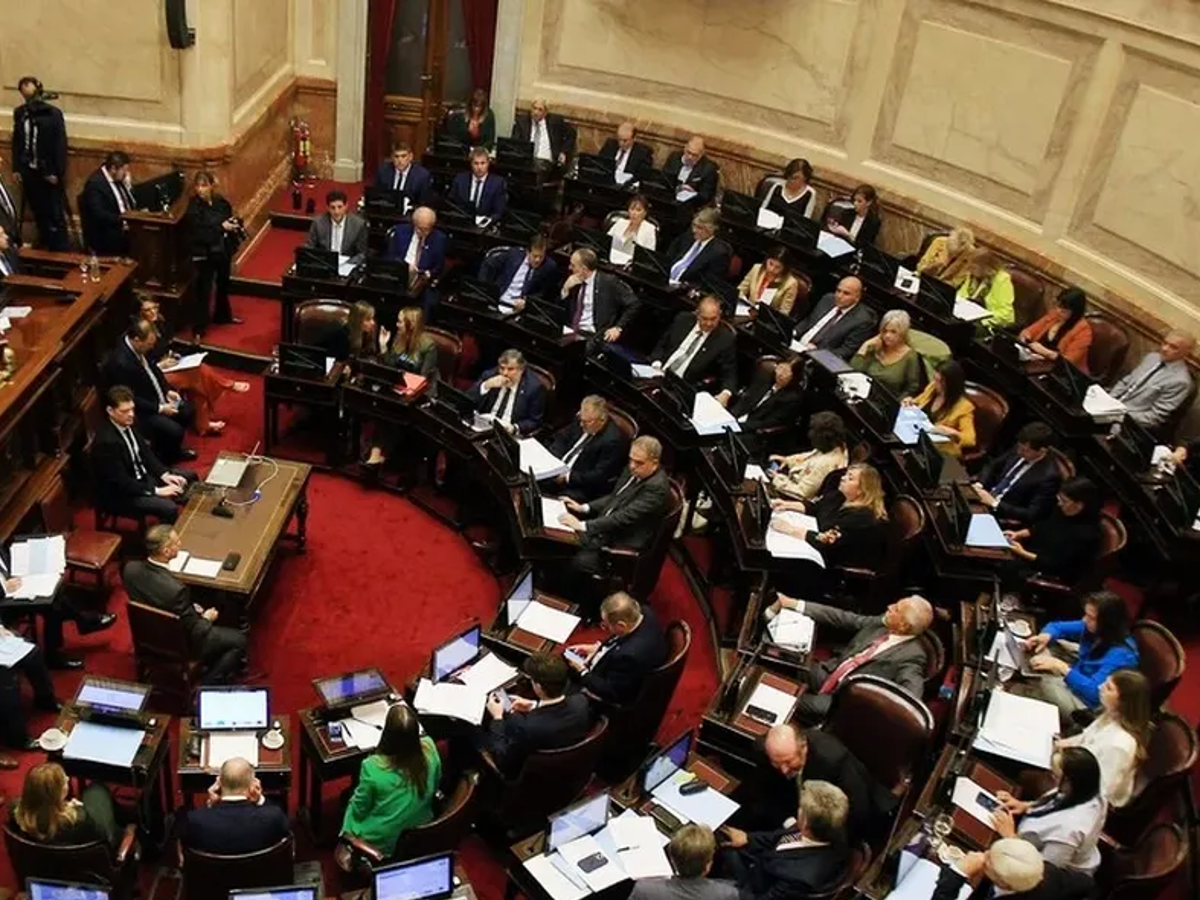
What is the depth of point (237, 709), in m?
7.00
